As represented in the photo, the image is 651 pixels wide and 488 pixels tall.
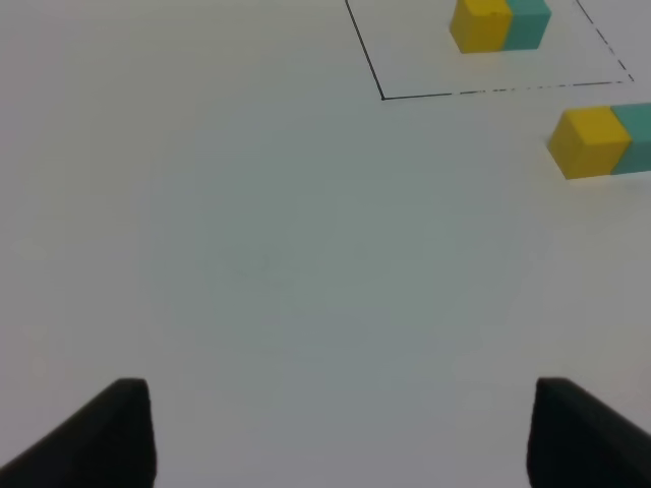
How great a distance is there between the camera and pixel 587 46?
576 millimetres

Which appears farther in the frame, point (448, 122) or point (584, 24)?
point (584, 24)

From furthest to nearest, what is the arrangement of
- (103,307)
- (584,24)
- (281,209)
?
(584,24)
(281,209)
(103,307)

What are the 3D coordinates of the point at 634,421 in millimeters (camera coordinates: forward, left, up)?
(359, -178, -104)

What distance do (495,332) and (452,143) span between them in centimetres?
16.7

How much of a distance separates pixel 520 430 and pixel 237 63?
366 mm

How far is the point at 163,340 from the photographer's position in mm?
371

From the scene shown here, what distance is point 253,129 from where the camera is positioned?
48.6 centimetres

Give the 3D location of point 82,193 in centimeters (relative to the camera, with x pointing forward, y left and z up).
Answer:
(43.7, 16.9, 3.3)

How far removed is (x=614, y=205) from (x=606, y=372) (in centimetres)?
14.0

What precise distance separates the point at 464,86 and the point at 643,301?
9.01 inches

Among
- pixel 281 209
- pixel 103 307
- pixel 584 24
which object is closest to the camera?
pixel 103 307

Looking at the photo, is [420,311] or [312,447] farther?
[420,311]

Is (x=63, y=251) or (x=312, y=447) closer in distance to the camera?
(x=312, y=447)

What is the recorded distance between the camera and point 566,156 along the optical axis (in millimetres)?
480

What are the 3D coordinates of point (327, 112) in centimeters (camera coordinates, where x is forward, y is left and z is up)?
(50.3, -0.2, 10.4)

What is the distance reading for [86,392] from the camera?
1.145 feet

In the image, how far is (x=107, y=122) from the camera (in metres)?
0.481

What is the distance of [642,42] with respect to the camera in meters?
0.585

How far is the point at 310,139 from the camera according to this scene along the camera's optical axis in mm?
482

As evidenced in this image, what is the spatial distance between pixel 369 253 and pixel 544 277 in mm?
117

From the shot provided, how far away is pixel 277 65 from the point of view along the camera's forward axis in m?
0.535
